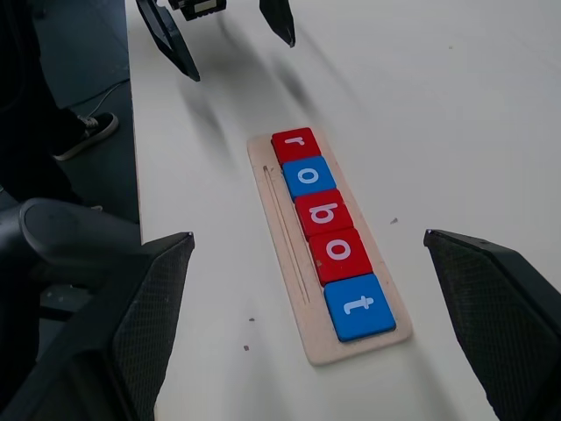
camera to the spot at pixel <497, 294> distance pls
[A] 7.1 cm
[B] 14.2 cm
[C] 3.6 cm
[A]
Tell me how far into the scene the spot at pixel <312, 103> sits, measured from the camera.
[A] 118.9 cm
[B] 30.2 cm
[C] 60.0 cm
[D] 15.2 cm
[B]
What's the distance from my viewpoint to the spot at pixel <154, 91>?
[A] 31.4 cm
[B] 18.8 cm
[A]
Pick the farther one: the spot at pixel <408, 373> or the spot at pixel <146, 305>.
[A] the spot at pixel <146, 305>
[B] the spot at pixel <408, 373>
[B]
What's the depth of the spot at pixel <165, 227> in this frame?
[A] 4.9 cm
[B] 23.8 cm
[C] 8.3 cm
[D] 14.0 cm
[B]
Report the depth value at the spot at pixel <194, 215>.
[A] 37.2 cm
[B] 24.3 cm
[B]
distance from the spot at pixel <408, 373> to the spot at pixel <194, 215>?
[A] 16.5 cm
[B] 34.6 cm
[A]
